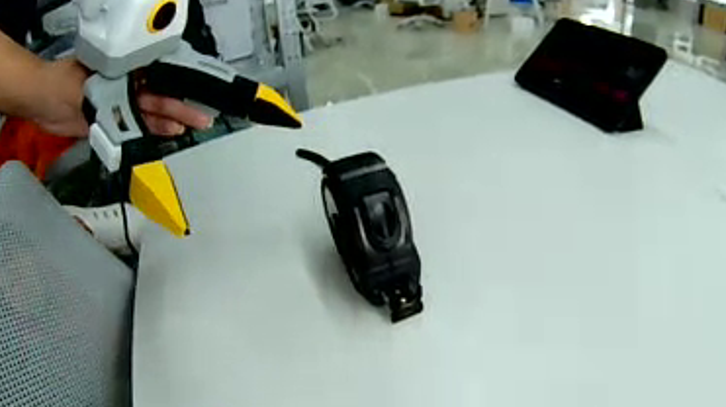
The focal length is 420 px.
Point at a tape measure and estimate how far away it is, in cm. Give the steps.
Position in the image: (376, 229)
Edge pixels: (343, 158), (410, 316)
Span in pixels = √((410 − 343)² + (316 − 158)²) = 172 px
Actual span ≈ 11.3 cm
Depth = focal length × actual span ÷ span in pixels = 420 × 11.3 ÷ 172 = 27.6 cm
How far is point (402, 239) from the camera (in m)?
0.264
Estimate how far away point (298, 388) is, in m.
0.224
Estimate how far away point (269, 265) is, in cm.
31.3
